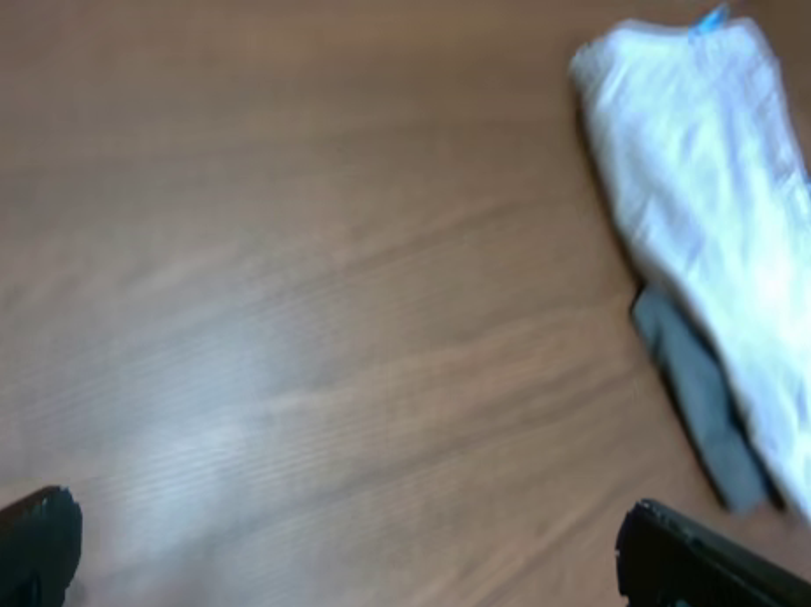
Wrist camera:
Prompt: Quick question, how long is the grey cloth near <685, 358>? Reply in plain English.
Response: Around 9 inches, longest side.

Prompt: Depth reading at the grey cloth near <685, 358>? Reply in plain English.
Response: The depth is 22 inches.

